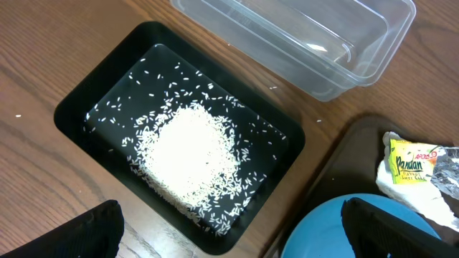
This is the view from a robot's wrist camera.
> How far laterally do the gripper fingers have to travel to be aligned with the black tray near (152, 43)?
11.6 centimetres left
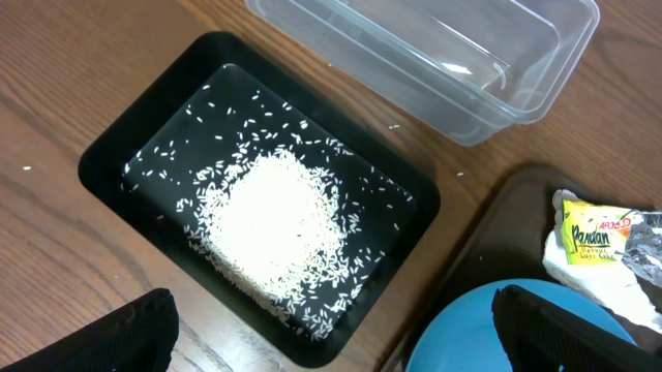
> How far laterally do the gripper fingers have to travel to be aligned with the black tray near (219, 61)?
11.6 centimetres left
